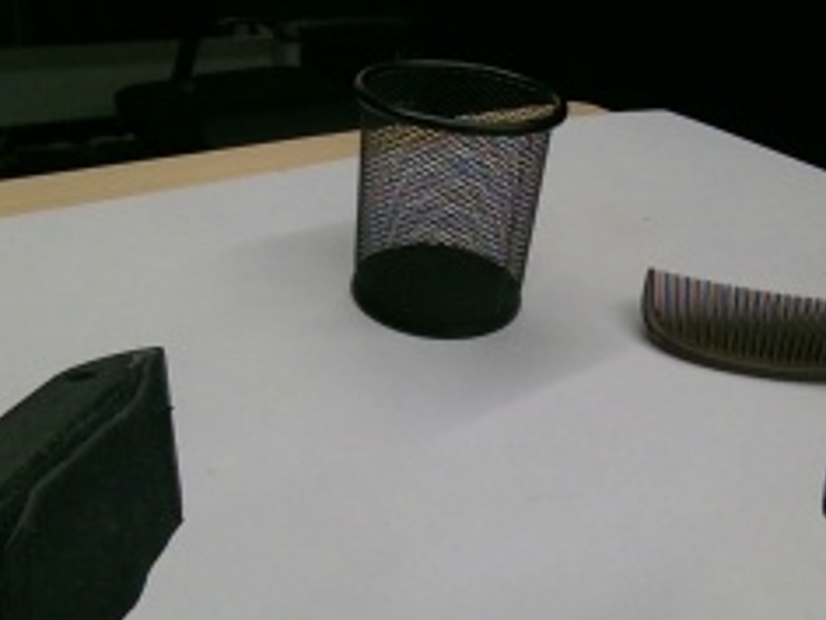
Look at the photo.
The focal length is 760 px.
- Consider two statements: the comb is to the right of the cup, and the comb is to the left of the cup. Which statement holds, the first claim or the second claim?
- The first claim.
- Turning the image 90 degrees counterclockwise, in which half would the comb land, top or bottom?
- Top.
